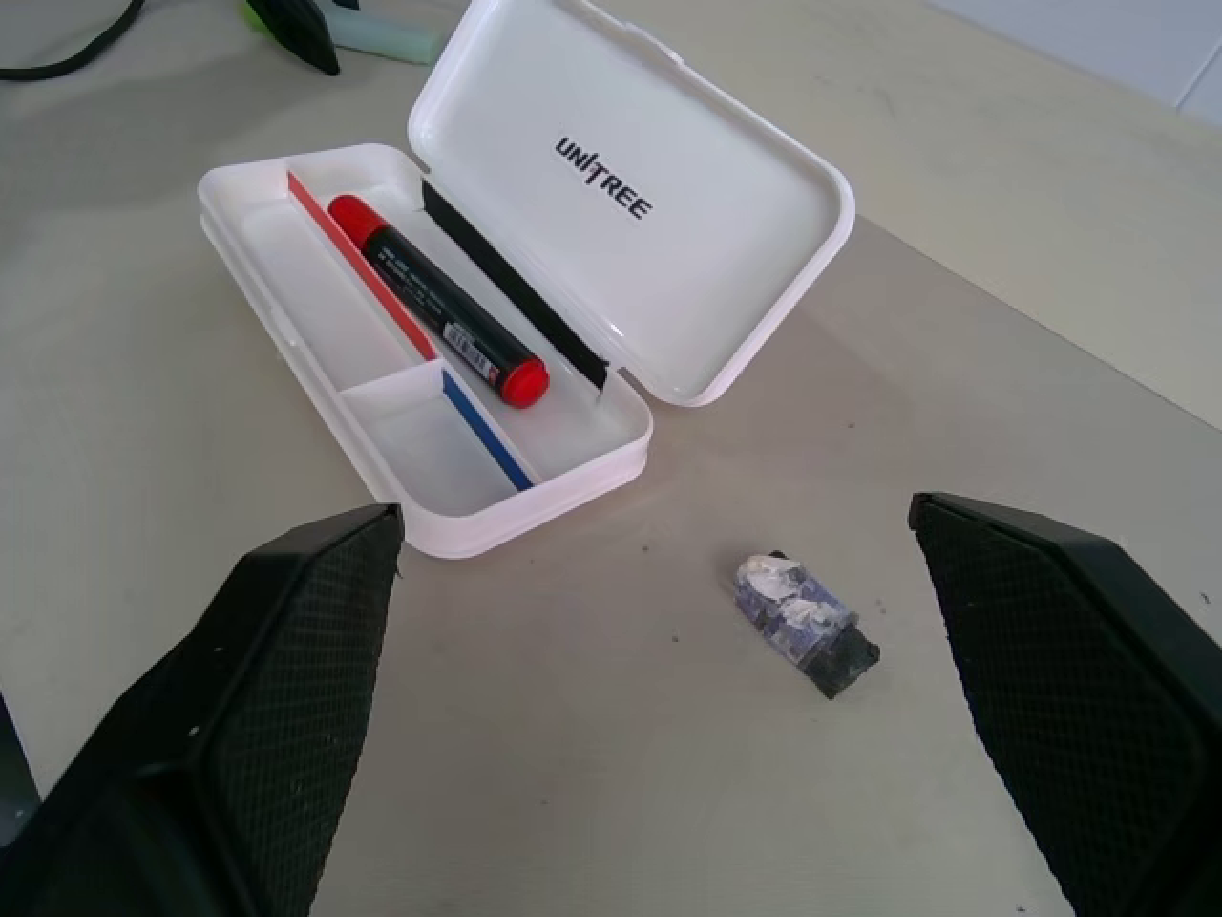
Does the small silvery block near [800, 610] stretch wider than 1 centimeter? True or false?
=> True.
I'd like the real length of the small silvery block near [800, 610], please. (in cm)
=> Estimated 4.2 centimeters.
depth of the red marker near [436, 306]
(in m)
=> It's 0.266 meters away.
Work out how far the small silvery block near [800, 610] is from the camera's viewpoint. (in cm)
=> Somewhere near 20.4 centimeters.
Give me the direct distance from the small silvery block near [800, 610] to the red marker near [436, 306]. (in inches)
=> I'd say 6.3 inches.
